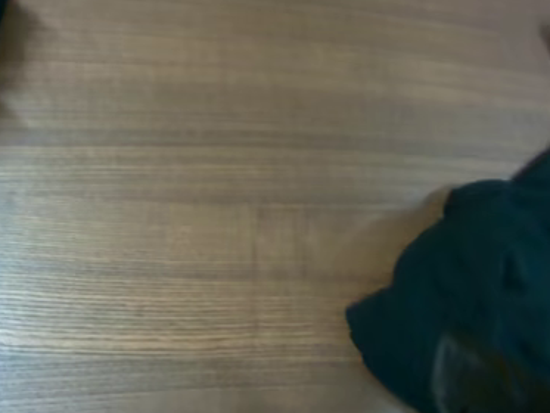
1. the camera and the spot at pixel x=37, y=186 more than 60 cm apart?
no
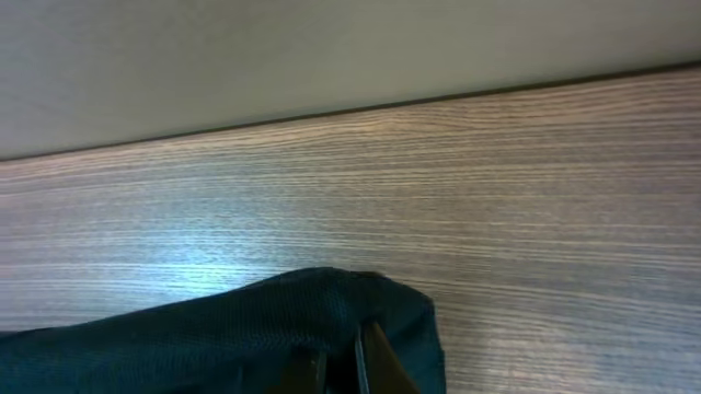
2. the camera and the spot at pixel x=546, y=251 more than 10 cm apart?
yes
